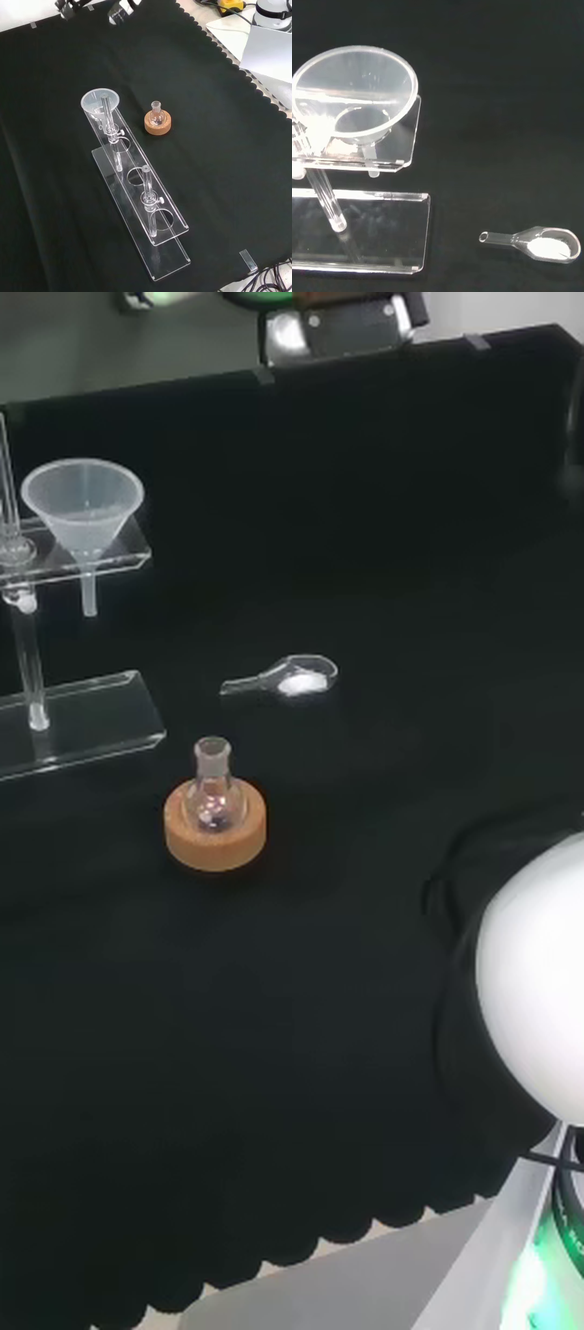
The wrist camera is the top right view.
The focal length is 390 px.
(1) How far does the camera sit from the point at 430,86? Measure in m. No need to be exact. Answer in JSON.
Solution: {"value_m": 0.60}
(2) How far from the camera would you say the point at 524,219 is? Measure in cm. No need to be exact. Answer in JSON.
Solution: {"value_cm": 45}
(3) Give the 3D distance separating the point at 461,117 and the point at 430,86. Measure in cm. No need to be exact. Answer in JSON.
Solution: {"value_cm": 8}
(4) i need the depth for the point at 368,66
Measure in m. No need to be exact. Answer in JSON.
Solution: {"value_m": 0.31}
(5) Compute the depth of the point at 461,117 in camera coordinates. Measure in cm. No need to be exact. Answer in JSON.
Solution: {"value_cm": 56}
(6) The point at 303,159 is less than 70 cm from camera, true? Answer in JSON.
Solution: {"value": true}
